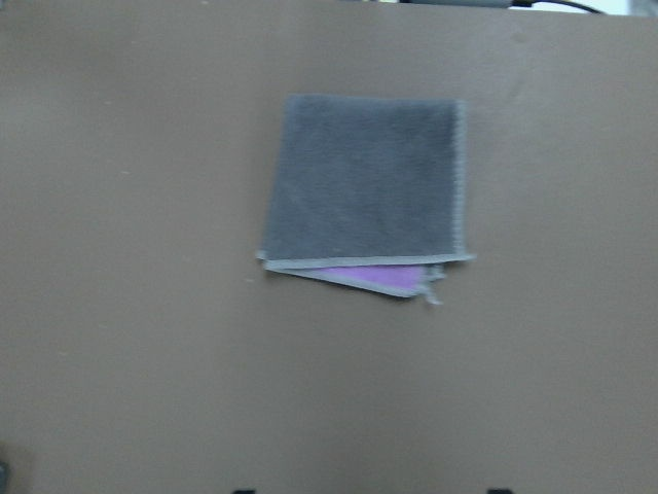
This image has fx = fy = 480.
What distance is the folded cloth at pixel <365, 190> from the camera at, in millimetres?
343 mm
Find which of the point at <438, 398> and the point at <58, 57> lies farther from the camera.
the point at <58, 57>
Guess how far the point at <83, 83> is from the lens. (Unit: millimetres)
379 mm
How far is the folded cloth at pixel <365, 190> away from the point at <83, 83>, in millimetres?
242 mm
So how far away from us is the point at <592, 80> in this picture, in millimetres?
326 mm
Work out how far the point at <352, 435> is from the camera's viewpoint. (Unit: millimetres)
313 mm
camera to the point at <184, 432> distance pls
(Unit: millimetres)
331 mm
Work out how far the point at <545, 30> is from the camera's viewpoint. (Unit: millimetres)
336 mm
